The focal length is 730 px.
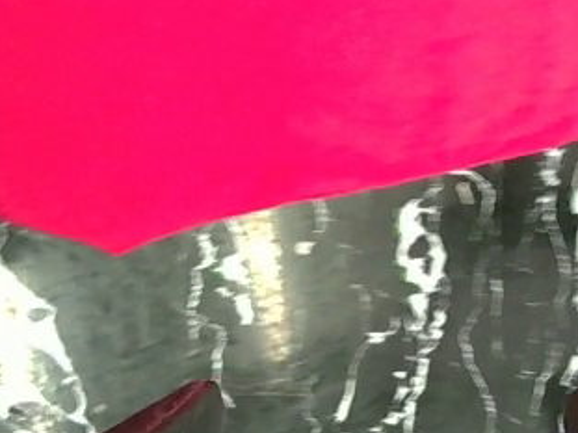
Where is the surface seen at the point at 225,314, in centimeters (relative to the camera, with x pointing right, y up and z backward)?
(-2.2, -3.5, -26.2)

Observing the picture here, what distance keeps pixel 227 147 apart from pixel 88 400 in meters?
0.093

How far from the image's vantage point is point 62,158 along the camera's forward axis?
220mm

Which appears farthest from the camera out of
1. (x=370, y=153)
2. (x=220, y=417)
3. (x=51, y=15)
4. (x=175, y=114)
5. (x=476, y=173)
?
(x=476, y=173)

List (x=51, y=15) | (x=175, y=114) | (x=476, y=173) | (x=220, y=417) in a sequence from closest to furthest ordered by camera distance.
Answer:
(x=220, y=417) → (x=51, y=15) → (x=175, y=114) → (x=476, y=173)

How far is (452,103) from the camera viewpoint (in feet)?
1.010

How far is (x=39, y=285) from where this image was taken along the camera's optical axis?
22.4 centimetres

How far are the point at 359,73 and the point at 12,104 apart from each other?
4.82 inches

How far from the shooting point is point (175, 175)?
0.241 metres

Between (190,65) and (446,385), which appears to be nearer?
(190,65)

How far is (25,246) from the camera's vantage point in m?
0.220

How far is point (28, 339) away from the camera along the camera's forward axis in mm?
224

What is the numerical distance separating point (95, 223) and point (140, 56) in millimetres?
51

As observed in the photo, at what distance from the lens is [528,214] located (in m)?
0.356

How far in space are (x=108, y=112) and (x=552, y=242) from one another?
0.799 ft

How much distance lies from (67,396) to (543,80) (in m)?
0.249

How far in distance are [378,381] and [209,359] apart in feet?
0.283

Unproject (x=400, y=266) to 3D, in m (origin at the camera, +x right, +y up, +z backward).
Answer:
(0.048, -0.022, -0.309)

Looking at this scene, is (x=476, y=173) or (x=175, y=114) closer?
(x=175, y=114)

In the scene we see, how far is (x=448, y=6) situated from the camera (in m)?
0.299

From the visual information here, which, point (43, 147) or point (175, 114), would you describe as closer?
point (43, 147)

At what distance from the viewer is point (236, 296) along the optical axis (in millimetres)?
263

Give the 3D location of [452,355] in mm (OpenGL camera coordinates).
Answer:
(79, -67, -338)
